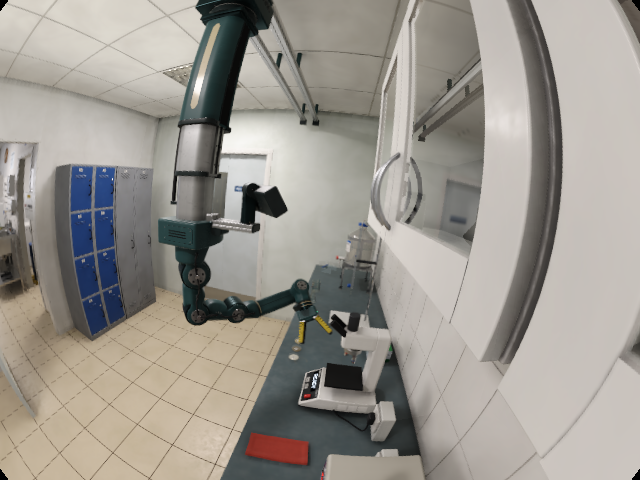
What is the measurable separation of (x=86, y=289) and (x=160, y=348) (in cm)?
99.7

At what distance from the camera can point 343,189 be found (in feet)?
8.40

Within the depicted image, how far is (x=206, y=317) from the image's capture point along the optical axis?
739 millimetres

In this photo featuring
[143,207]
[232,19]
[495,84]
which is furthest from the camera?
[143,207]

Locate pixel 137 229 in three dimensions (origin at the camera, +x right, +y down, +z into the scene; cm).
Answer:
(-218.1, -12.5, 224.7)

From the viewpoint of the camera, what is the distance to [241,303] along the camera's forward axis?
0.85 meters

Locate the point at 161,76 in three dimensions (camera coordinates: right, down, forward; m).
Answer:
(-1.395, -1.439, 1.401)

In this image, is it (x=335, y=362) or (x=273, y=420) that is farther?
(x=335, y=362)

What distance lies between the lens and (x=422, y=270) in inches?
9.57

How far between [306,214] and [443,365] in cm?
220.2

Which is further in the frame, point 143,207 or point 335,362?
point 143,207

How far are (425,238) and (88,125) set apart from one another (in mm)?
3194

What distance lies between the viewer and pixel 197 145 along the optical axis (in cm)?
59.8

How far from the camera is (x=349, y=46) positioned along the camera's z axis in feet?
3.63

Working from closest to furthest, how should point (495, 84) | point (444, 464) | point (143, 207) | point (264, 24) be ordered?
1. point (495, 84)
2. point (444, 464)
3. point (264, 24)
4. point (143, 207)

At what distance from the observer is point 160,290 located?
9.935 feet

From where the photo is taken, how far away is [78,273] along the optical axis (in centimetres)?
140.6

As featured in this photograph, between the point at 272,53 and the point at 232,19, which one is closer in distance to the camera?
the point at 232,19

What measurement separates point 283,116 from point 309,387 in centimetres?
263.7

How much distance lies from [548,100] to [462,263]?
0.435 ft

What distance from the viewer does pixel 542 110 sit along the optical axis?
0.08 metres

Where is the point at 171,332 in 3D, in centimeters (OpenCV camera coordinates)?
(-167.6, 104.4, 217.0)

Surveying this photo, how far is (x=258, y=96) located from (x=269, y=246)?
5.582 ft
